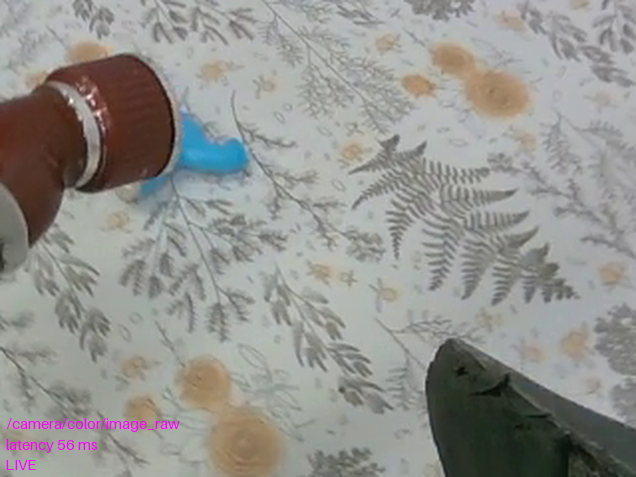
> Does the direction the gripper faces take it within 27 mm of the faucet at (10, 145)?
No
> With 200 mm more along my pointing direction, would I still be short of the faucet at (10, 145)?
No
